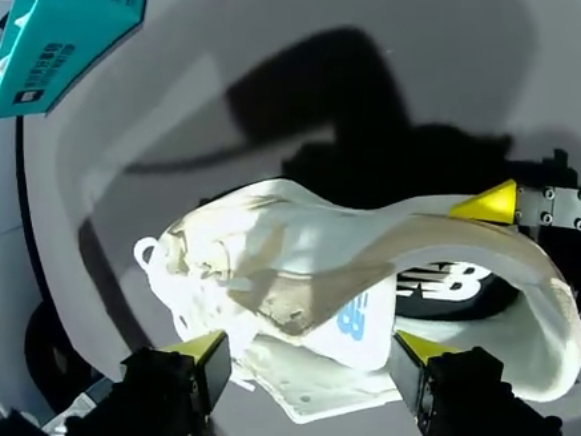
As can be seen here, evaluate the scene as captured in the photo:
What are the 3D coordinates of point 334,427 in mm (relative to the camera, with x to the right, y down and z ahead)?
(42, 234, 249)

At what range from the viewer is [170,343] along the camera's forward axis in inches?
12.68

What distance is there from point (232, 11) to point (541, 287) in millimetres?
277

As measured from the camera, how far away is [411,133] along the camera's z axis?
16.3 centimetres

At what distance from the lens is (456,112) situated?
0.481 feet

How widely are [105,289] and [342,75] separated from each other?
0.43 m

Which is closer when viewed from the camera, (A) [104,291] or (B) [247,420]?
(B) [247,420]

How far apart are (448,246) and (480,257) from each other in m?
0.01

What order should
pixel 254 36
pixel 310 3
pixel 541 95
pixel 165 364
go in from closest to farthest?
pixel 165 364 < pixel 541 95 < pixel 310 3 < pixel 254 36

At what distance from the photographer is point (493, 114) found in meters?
0.14

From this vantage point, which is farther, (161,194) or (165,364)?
(161,194)

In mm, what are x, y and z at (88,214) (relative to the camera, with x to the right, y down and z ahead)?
(-305, -10, 343)

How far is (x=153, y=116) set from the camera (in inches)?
9.68

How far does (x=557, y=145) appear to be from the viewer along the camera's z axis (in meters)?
0.12

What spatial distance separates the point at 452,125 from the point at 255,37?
0.521ft

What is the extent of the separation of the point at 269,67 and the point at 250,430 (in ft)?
1.41

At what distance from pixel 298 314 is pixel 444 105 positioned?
15.1cm

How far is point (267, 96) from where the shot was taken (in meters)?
0.20

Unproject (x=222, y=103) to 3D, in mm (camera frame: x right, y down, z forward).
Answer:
(-57, -93, 211)

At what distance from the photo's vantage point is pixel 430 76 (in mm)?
148

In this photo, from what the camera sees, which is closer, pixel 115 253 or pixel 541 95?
pixel 541 95

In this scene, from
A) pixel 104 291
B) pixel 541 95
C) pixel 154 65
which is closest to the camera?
pixel 541 95

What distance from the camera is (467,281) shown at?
127 millimetres
